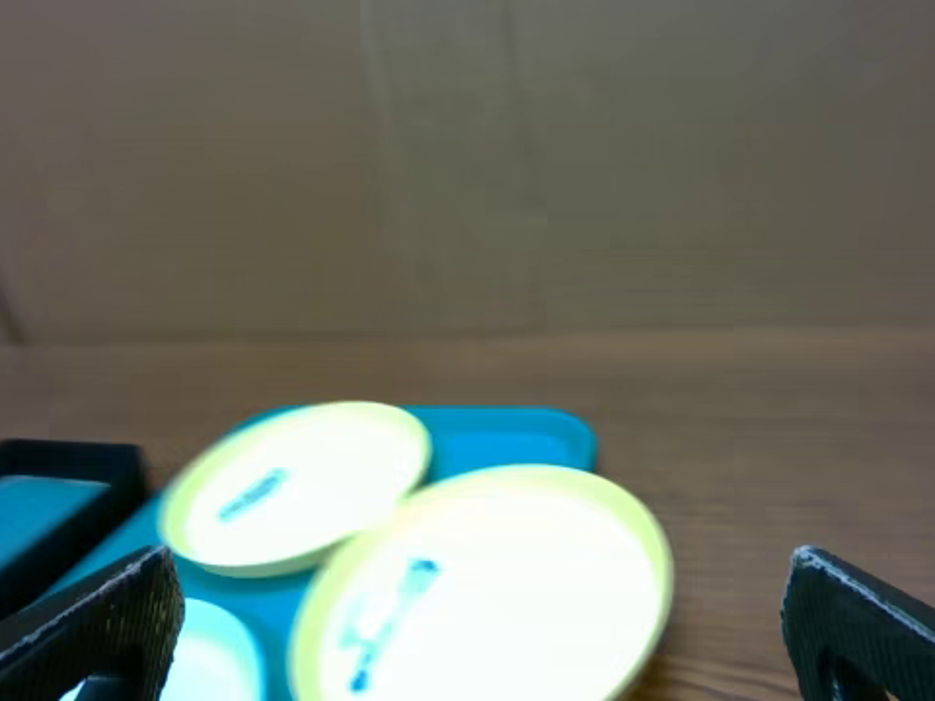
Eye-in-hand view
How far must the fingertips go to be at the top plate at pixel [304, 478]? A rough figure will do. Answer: roughly 39 cm
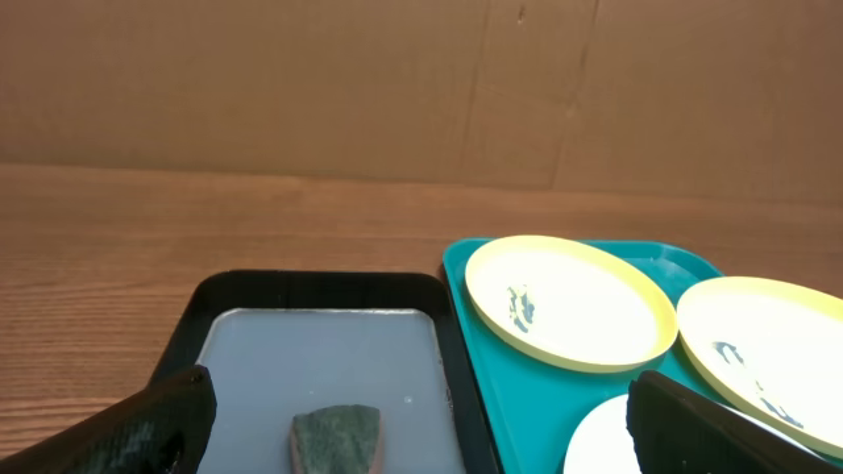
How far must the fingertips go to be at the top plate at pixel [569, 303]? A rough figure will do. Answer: roughly 33 cm
